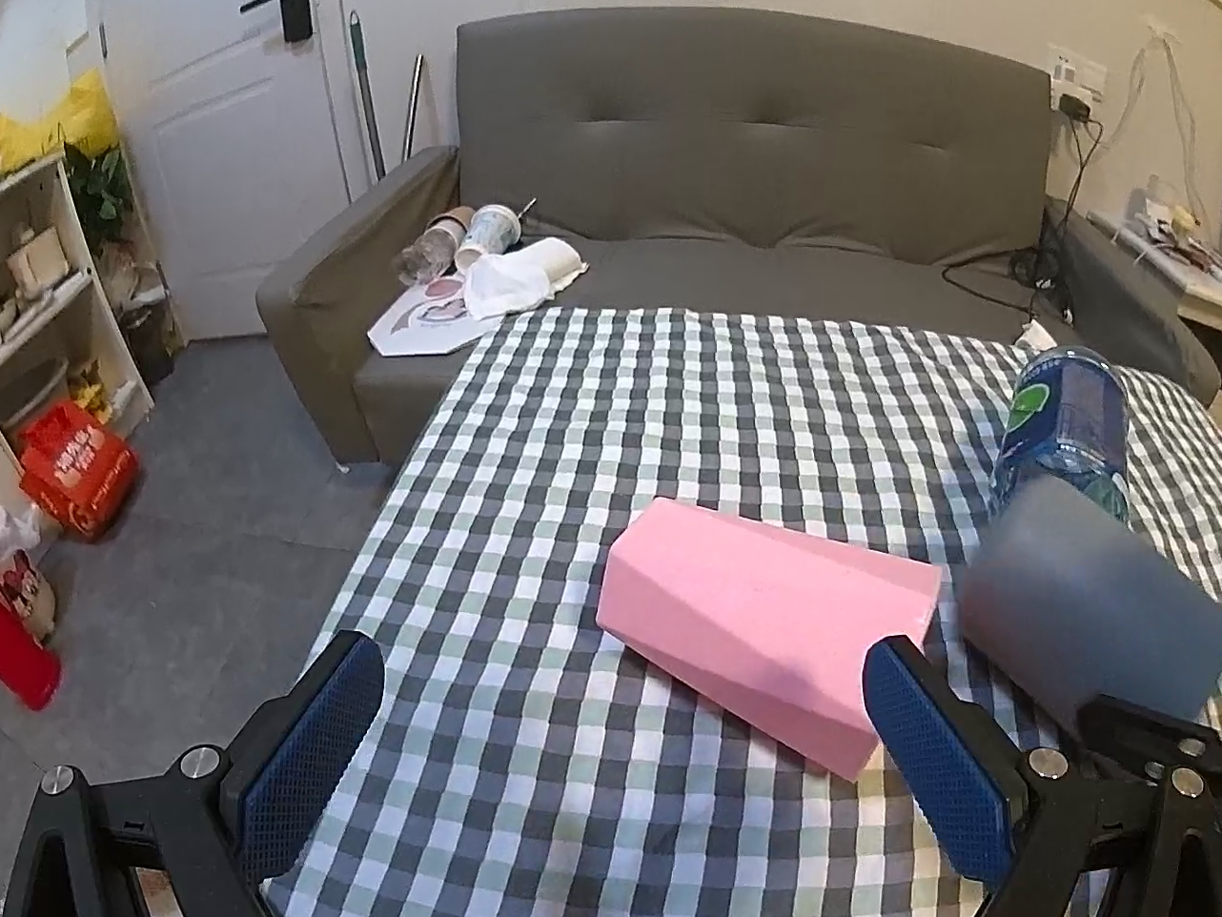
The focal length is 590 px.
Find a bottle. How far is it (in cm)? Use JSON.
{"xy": [1064, 432], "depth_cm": 18.6}
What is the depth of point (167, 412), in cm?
124.7
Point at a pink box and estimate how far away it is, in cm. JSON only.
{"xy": [767, 617], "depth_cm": 15.0}
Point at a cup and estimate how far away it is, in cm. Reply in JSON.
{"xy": [498, 225], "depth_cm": 91.6}
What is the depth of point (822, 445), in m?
0.280
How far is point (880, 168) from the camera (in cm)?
88.6
